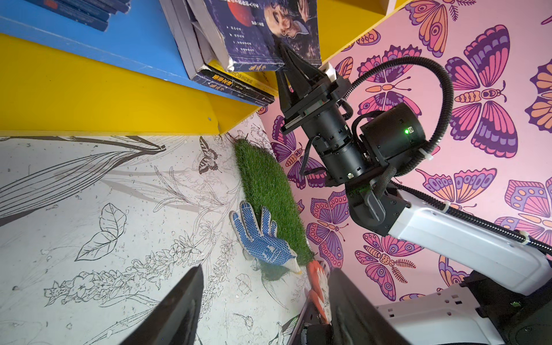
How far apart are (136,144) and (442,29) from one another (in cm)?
82.5

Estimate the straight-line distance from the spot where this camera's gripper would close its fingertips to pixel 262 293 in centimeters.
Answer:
37.0

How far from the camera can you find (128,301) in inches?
8.86

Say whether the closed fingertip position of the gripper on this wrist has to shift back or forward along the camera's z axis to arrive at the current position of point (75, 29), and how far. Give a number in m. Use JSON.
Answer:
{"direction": "forward", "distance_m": 0.055}

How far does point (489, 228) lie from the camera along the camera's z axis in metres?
0.259

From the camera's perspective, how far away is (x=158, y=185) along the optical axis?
1.023ft

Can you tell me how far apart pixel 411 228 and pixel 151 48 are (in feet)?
1.268

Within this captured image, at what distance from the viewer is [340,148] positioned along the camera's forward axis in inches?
10.75

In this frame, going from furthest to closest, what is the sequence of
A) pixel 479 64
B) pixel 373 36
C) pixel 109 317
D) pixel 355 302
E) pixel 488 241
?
pixel 373 36, pixel 479 64, pixel 488 241, pixel 109 317, pixel 355 302

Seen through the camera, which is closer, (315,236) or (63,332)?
(63,332)

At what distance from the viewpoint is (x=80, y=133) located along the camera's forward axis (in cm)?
24.7

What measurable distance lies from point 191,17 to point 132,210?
242 mm

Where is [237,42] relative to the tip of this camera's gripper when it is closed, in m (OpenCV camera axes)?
(-0.029, -0.180, 0.118)

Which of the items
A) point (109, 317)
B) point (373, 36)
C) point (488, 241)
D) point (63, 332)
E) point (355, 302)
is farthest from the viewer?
point (373, 36)

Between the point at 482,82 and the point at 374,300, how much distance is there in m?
0.690

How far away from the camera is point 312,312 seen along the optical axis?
0.521 m

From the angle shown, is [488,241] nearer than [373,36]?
Yes

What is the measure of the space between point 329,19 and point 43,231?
0.495 m

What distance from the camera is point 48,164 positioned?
0.215 m

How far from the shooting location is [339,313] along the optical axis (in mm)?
82

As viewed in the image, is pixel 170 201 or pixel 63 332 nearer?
pixel 63 332

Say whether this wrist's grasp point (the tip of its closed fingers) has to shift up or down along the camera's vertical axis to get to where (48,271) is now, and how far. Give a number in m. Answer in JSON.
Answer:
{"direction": "down", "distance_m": 0.042}

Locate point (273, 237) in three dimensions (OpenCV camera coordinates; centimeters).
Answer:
(1.8, 14.4, 43.3)

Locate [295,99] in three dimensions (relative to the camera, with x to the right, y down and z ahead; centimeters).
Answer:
(4.4, -9.1, 27.4)

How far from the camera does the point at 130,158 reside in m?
0.292

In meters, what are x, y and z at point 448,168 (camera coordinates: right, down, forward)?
(0.533, 0.000, 0.561)

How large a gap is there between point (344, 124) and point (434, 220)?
16.8cm
